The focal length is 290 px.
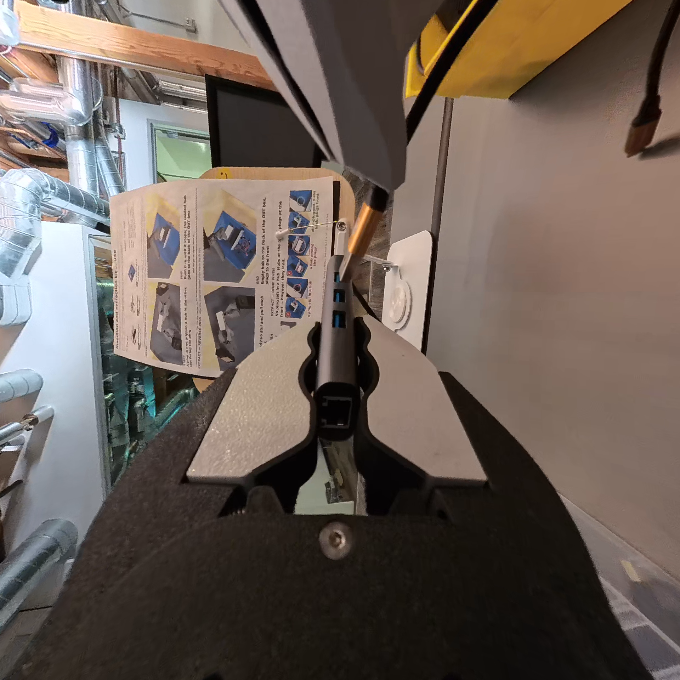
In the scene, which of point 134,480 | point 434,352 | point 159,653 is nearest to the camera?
point 159,653

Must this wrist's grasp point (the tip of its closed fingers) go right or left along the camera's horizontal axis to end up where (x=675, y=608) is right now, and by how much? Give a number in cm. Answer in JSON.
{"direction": "right", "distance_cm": 16.8}

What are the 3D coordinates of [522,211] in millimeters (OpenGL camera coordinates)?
(168, 118, -262)

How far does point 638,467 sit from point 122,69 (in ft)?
15.421

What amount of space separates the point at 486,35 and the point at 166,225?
1.403ft

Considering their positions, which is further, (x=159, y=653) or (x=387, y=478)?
(x=387, y=478)

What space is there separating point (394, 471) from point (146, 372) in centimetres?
480.3

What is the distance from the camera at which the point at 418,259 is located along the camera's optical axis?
44.4cm

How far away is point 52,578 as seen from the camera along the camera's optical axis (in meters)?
2.441

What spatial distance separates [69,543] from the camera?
244.7 cm

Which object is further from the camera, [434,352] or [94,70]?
[94,70]

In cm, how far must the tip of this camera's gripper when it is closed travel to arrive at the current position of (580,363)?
19.0

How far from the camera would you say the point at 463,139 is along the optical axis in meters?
0.349

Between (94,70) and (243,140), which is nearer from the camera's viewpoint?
(243,140)

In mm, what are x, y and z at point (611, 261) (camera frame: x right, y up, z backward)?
(182, 53, -192)

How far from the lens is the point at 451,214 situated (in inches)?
14.55

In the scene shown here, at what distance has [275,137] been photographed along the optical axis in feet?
2.637

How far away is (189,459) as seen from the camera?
2.59 inches

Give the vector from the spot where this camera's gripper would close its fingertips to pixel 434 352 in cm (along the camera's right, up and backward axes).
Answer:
(13.2, -2.5, -25.2)

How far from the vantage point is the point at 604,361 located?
19.4 centimetres

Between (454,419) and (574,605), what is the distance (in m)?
0.039

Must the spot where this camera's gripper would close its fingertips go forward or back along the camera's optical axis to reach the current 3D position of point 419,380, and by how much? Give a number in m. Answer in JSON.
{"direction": "back", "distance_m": 0.053}

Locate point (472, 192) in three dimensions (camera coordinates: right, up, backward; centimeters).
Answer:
(15.3, 17.1, -32.9)

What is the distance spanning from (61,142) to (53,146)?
115mm

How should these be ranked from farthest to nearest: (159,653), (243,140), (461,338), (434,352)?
1. (243,140)
2. (434,352)
3. (461,338)
4. (159,653)

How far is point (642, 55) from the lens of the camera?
17.8 centimetres

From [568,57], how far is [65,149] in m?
4.212
